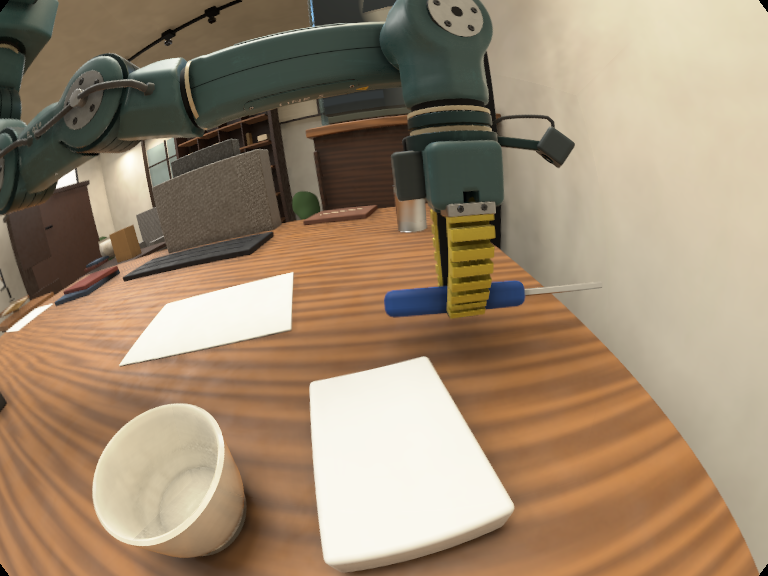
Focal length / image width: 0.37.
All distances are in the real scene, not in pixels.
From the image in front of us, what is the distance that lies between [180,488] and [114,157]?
6.535m

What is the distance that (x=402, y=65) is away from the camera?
0.532ft

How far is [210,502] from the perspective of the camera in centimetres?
8.4

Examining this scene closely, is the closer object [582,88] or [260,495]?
[260,495]

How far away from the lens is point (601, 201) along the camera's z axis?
1.641 feet

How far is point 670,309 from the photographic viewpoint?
32.9cm

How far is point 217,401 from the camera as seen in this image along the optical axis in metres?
0.214

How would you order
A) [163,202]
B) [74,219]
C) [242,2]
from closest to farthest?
[163,202] < [242,2] < [74,219]

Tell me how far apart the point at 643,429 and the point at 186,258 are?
38.33 inches

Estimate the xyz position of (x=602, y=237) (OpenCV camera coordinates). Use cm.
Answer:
(51.0, -11.8, 52.1)

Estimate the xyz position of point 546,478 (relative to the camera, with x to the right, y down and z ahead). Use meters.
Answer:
(0.097, 0.113, 0.123)

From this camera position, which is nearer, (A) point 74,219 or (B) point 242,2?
(B) point 242,2

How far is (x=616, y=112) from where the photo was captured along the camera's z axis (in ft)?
1.196

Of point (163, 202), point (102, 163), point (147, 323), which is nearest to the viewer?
point (147, 323)

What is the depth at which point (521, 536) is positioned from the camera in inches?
3.77

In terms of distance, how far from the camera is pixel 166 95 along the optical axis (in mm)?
135

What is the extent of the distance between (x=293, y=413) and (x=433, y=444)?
119mm

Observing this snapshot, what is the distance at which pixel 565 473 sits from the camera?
0.399ft

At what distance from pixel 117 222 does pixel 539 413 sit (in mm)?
6768

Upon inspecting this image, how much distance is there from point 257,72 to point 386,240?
1.515ft

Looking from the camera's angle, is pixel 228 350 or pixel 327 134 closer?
pixel 228 350

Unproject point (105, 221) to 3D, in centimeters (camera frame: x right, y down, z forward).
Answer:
(-556.6, -132.9, 363.4)

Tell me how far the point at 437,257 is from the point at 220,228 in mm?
947
